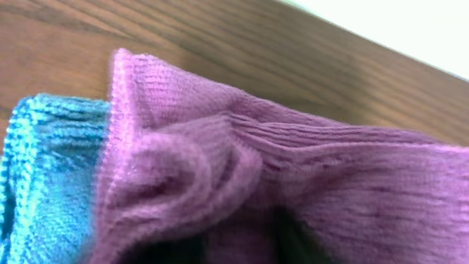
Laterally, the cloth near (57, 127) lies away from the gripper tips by 5.7 centimeters left.
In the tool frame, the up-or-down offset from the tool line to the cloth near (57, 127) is 4.0 centimeters up.
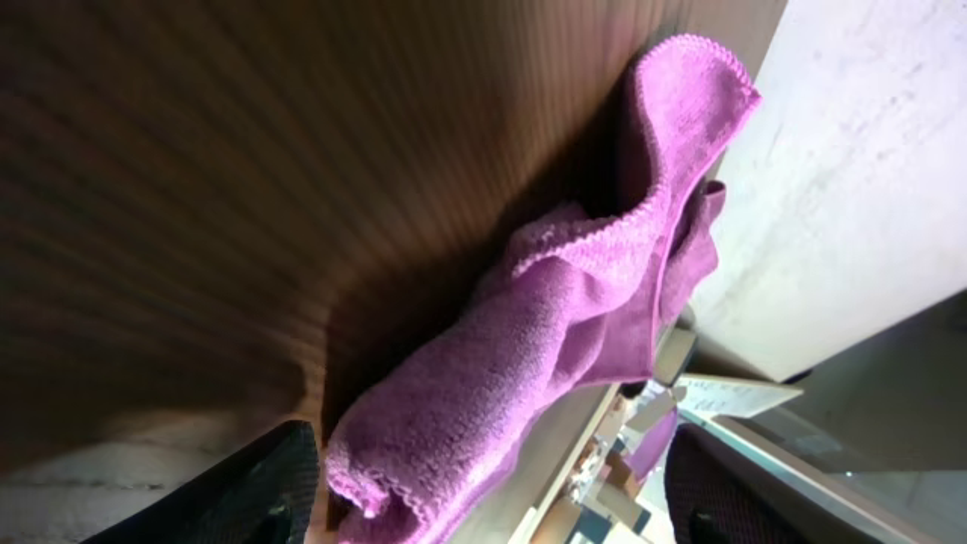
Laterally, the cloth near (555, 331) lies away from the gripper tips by 1.9 centimeters right.
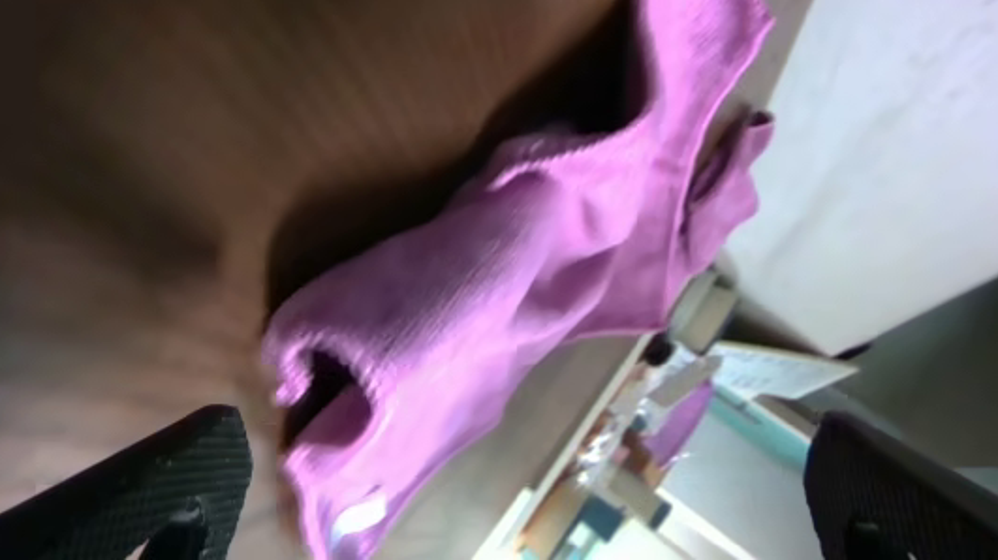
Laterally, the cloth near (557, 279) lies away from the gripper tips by 1.8 centimeters right.
